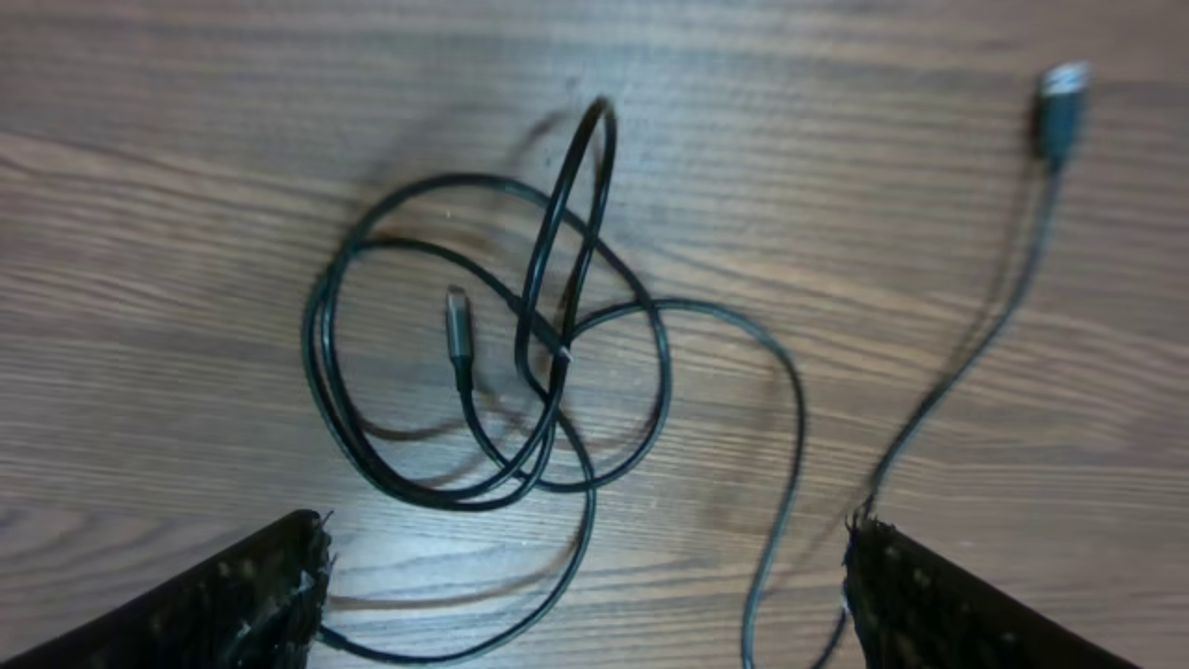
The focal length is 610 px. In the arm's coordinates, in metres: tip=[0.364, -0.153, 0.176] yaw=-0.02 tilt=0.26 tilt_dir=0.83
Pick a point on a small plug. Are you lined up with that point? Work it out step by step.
Small plug: at (1067, 80)
Spot straight below the gripper: (525, 305)
Gap right in the image ≈ 0.253 m
Gap up in the image ≈ 0.100 m
Image right, in the arm's axes = (cos(yaw), sin(yaw)) = (cos(-0.02), sin(-0.02)) = (1.000, -0.020)
Image up, in the arm's axes = (-sin(yaw), cos(yaw)) = (0.020, 1.000)
Move = gap right × image right + gap up × image up = 0.253 × (1.000, -0.020) + 0.100 × (0.020, 1.000) = (0.255, 0.095) m
Goal = tip + move = (0.364, -0.153) + (0.255, 0.095) = (0.619, -0.058) m
Length of the move = √(0.255² + 0.095²) = 0.272 m
Lined up (within 0.02 m)? 0.272 ≥ 0.02, so no
